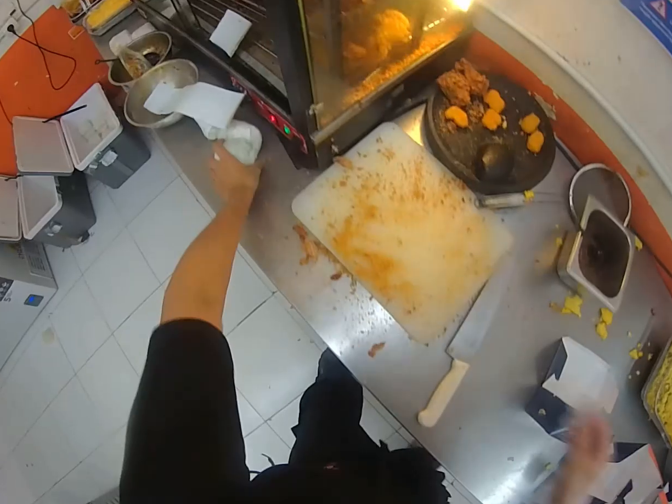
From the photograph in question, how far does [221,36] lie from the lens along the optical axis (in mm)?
543

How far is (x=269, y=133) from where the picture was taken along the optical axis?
661 mm

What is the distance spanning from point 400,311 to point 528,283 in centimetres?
26.7

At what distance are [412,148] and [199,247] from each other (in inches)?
17.44

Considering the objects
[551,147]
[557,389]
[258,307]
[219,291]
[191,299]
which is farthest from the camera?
[258,307]

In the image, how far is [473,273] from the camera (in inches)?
22.63

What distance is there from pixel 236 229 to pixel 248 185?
4.22 inches

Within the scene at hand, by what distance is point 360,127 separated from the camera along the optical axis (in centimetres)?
61.5

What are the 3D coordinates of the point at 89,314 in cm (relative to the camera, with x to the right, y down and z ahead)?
(-121.7, 31.5, 132.4)

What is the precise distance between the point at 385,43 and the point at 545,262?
50.4cm

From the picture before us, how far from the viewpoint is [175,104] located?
63.3 cm

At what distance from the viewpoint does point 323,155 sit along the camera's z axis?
23.22 inches

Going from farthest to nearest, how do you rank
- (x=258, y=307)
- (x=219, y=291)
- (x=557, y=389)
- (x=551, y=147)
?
(x=258, y=307), (x=551, y=147), (x=557, y=389), (x=219, y=291)

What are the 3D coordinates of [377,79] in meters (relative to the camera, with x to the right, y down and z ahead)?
(0.076, -0.296, 0.525)

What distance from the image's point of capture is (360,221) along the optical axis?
602 mm

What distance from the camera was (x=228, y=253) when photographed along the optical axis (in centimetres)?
44.0

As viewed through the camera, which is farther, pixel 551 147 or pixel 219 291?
pixel 551 147

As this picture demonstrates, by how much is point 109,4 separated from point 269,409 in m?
1.748

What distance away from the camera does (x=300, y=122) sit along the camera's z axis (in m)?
0.493

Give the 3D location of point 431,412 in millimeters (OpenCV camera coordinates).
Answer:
(170, 279, 526)

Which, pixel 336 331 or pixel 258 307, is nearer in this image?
pixel 336 331

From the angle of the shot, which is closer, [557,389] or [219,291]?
[219,291]

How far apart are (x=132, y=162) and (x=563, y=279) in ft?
5.887
